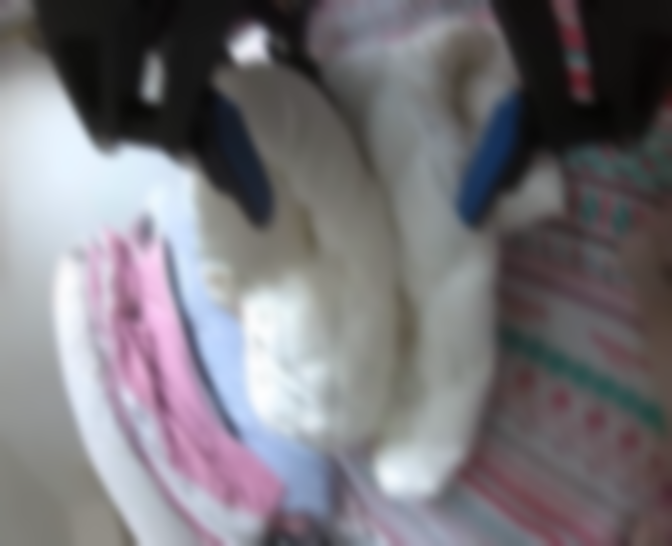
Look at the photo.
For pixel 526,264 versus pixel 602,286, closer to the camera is pixel 602,286.
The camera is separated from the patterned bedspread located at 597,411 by 127mm.
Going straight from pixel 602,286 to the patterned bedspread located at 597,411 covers 77mm.
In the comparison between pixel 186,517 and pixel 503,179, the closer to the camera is pixel 503,179.
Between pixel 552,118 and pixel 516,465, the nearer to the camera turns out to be pixel 552,118.
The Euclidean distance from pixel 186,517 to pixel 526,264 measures 579mm.
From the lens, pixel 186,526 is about 349mm away.
